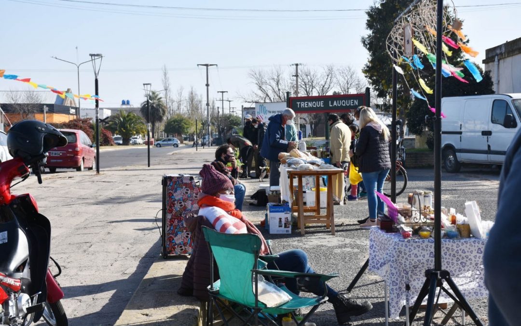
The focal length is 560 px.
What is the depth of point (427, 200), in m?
4.664
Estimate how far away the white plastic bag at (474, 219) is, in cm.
428.9
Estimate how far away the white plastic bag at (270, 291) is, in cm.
395.1
